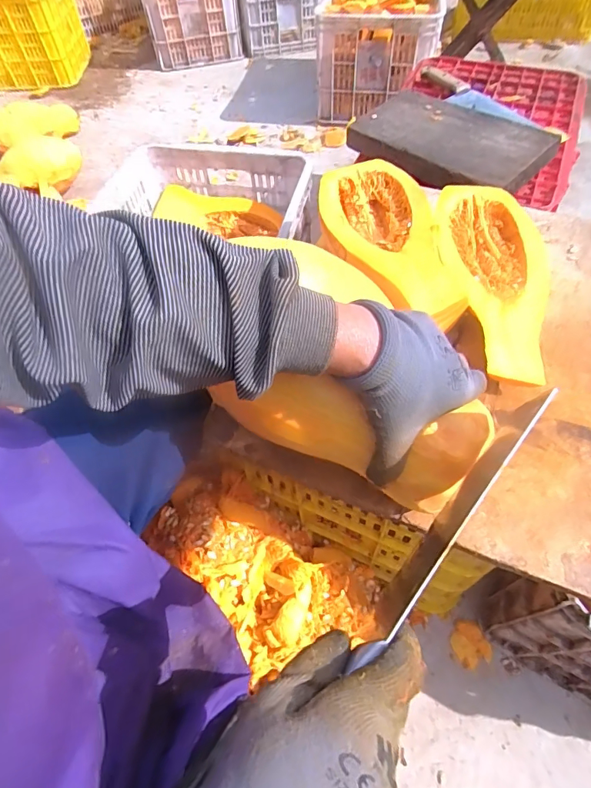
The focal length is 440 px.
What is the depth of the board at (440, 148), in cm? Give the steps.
Edge pixels: (355, 119), (536, 174)
Actual size ≈ 32.4 cm
Apparent size = √((536 − 355)² + (174 − 119)²) = 189 px
Depth = focal length × actual size / apparent size = 440 × 32.4 / 189 = 75.4 cm
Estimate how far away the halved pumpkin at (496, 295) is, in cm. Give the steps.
Edge pixels: (458, 185), (542, 386)
Actual size ≈ 25.3 cm
Apparent size = √((542 − 458)² + (386 − 185)²) = 218 px
Depth = focal length × actual size / apparent size = 440 × 25.3 / 218 = 51.1 cm
